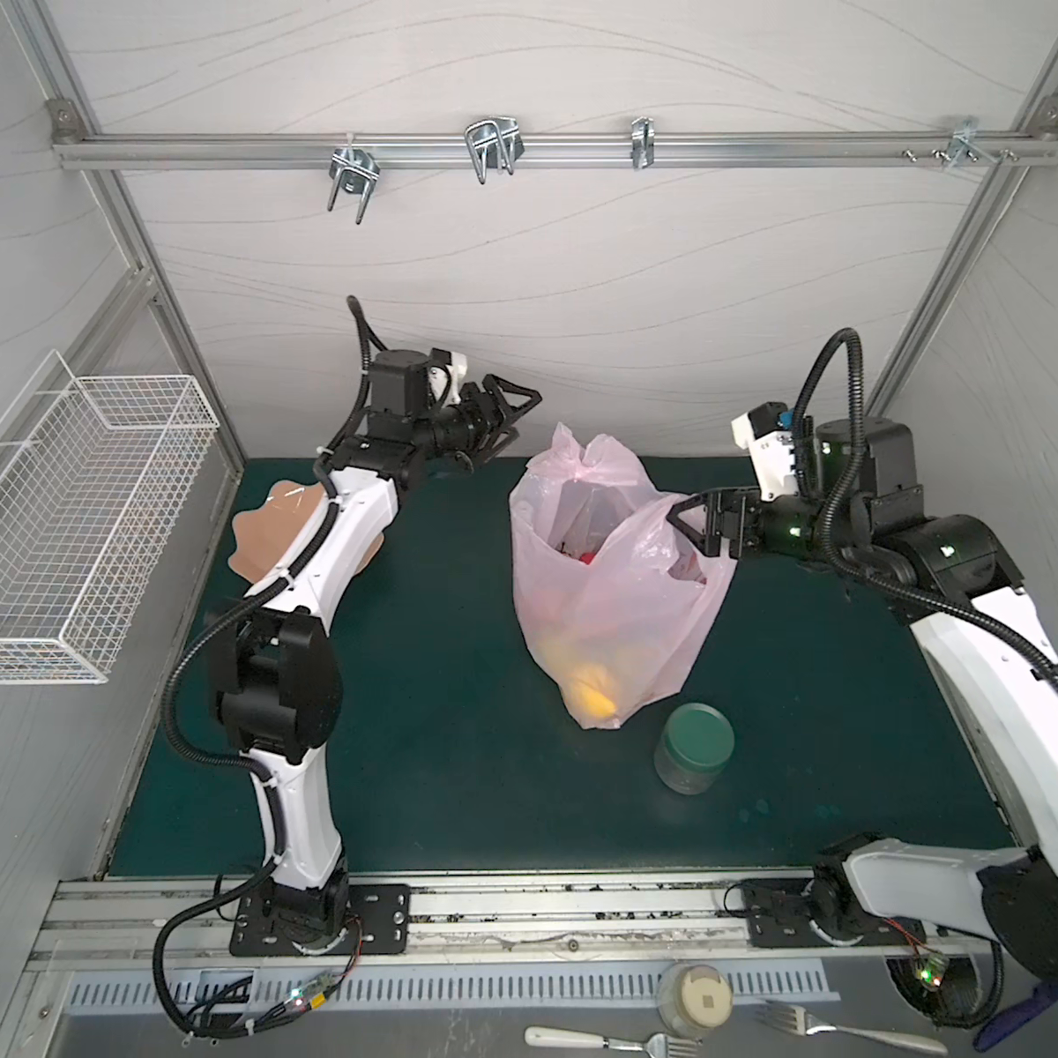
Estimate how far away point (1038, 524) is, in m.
0.834
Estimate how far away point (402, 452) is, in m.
0.659
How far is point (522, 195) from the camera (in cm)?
89.7
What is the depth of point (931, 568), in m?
0.452
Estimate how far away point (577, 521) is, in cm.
102.3
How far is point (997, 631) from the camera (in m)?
0.424
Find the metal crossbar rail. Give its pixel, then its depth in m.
(872, 147), 0.815 m
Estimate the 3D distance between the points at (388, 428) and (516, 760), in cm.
48.1
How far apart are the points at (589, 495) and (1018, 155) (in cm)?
69.8
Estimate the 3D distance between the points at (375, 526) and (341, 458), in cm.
8.5
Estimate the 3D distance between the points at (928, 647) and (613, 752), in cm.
50.1
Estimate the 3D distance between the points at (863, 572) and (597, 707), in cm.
46.6
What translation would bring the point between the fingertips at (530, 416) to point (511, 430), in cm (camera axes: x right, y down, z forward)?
-2.5, 1.5, 2.5
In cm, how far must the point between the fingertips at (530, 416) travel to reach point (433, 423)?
15.3
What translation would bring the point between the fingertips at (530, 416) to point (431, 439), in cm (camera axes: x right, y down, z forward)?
-11.4, 4.3, -10.4
